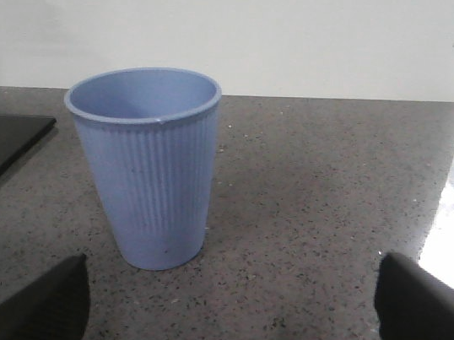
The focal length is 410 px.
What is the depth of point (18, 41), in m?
0.514
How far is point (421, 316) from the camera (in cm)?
8.7
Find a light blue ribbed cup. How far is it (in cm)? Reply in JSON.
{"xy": [146, 121], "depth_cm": 19.6}
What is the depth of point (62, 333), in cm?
8.7
